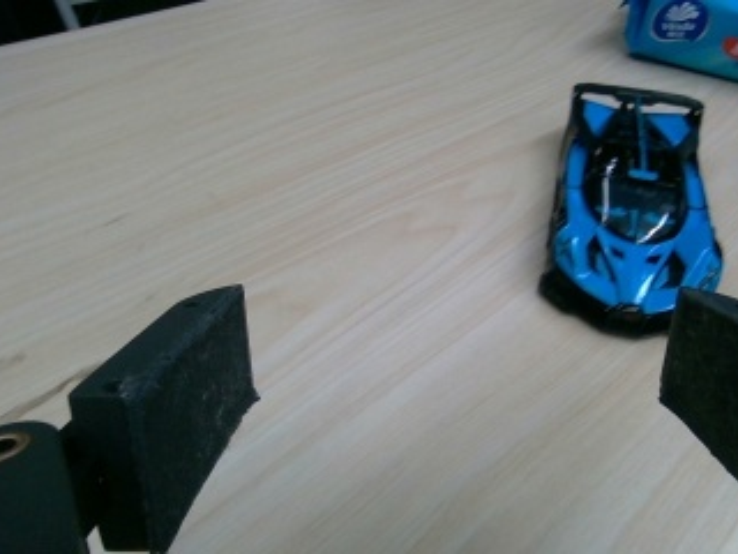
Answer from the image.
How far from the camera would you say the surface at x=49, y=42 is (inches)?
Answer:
16 in
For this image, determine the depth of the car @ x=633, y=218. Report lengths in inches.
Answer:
8 in
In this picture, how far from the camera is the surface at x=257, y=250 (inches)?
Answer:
9 in
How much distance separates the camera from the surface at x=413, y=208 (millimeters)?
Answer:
249 mm
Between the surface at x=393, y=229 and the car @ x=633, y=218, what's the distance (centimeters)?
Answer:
11 cm
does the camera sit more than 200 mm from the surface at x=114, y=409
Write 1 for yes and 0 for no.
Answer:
0
